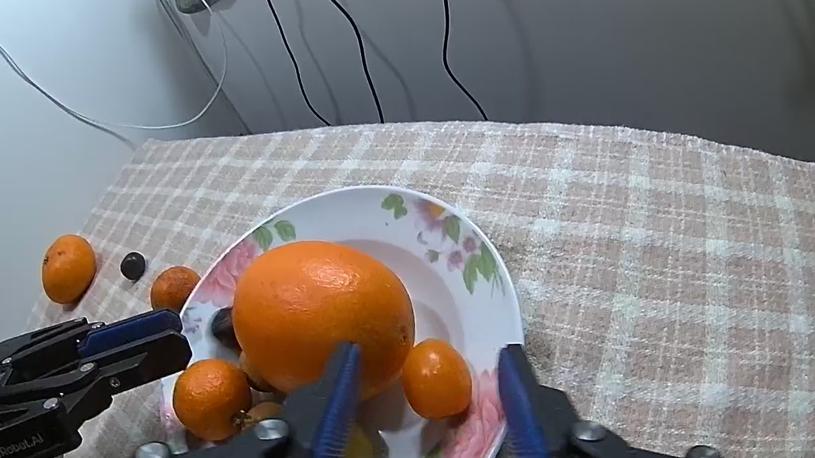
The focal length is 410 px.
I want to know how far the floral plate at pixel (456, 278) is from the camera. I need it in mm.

172 millimetres

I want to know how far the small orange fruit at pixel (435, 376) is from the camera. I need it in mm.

127 millimetres

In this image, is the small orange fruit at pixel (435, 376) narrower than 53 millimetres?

yep

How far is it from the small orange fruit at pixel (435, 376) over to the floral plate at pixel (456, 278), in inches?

2.1 inches

